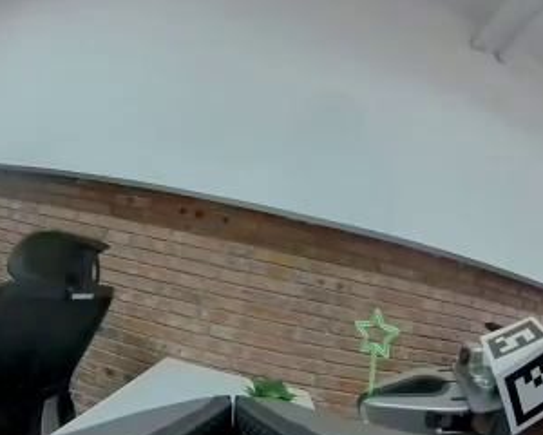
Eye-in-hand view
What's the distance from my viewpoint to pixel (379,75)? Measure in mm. 1268 mm
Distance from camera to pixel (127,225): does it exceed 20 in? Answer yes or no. yes
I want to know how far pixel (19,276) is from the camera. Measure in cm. 49.0 cm
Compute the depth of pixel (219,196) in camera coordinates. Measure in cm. 104.3 cm
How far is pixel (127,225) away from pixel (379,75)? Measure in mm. 1371 mm
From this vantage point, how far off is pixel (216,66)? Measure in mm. 1181 mm
